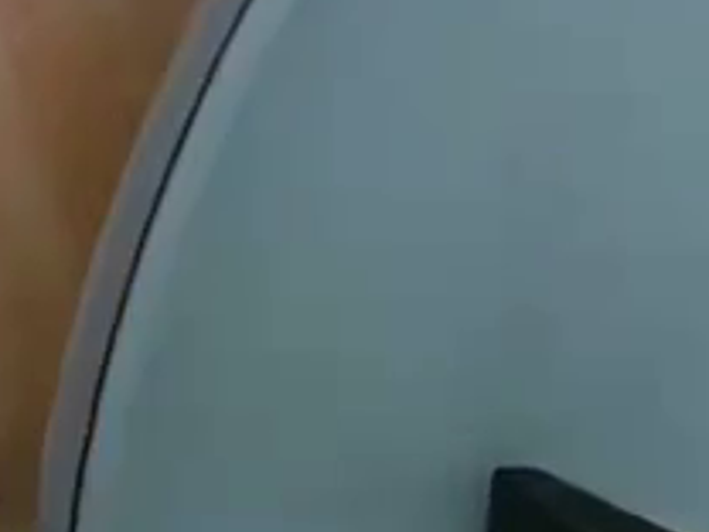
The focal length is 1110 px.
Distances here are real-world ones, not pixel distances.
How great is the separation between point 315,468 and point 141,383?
1.8cm

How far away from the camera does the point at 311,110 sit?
97mm

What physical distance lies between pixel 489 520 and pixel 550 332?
1.9cm

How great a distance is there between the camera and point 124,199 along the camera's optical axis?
0.095 meters

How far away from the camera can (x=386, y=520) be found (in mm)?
105

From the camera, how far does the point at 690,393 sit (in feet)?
0.370

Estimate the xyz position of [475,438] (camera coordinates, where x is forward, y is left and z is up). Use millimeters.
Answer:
(107, -11, -16)

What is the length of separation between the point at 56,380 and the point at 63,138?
2.1cm

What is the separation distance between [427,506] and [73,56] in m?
0.053

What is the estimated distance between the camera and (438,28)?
0.099 meters

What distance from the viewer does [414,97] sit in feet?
0.327

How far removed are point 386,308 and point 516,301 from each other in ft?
0.040

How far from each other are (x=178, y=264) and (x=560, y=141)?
0.036 metres

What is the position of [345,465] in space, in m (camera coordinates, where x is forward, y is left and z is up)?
(0.103, 0.001, -0.018)

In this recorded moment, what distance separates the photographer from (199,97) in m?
0.093

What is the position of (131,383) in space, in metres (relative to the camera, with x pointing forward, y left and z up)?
(0.095, 0.020, -0.010)

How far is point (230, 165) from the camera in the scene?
0.312 ft

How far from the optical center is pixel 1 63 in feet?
0.298
